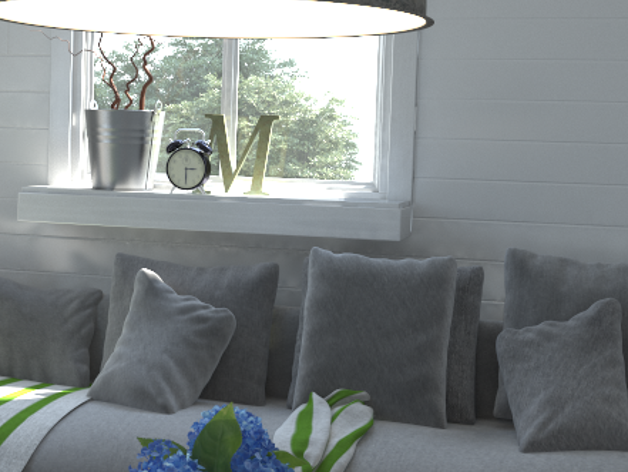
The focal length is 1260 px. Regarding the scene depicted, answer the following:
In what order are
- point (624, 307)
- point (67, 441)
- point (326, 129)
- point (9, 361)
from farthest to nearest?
1. point (326, 129)
2. point (9, 361)
3. point (624, 307)
4. point (67, 441)

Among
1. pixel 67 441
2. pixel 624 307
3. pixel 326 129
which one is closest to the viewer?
pixel 67 441

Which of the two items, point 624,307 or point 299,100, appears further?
point 299,100

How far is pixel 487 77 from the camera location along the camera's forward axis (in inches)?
186

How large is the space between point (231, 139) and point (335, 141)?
41 centimetres

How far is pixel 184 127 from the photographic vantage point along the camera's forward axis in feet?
16.5

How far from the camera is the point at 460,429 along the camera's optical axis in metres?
4.15

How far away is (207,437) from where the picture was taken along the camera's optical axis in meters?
1.67

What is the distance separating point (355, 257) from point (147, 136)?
1.01 m

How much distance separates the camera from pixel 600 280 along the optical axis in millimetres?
4264

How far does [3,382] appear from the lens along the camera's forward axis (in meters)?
4.45

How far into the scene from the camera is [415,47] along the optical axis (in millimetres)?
4750

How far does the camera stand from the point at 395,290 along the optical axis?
4.23 metres

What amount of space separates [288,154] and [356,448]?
59.9 inches

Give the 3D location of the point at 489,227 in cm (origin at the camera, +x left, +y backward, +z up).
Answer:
(-64, -475, 3)

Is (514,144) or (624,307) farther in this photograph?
(514,144)

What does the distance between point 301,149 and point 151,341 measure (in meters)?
1.10

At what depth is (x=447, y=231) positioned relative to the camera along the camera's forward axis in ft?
15.7

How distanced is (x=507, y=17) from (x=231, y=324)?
1.52 m

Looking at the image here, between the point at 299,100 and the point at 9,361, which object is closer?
the point at 9,361

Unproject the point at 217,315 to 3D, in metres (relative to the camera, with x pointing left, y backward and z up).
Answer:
(0.33, -4.35, -0.27)

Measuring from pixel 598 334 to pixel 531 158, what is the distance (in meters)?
0.86

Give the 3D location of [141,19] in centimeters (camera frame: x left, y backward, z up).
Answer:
(27, -193, 33)
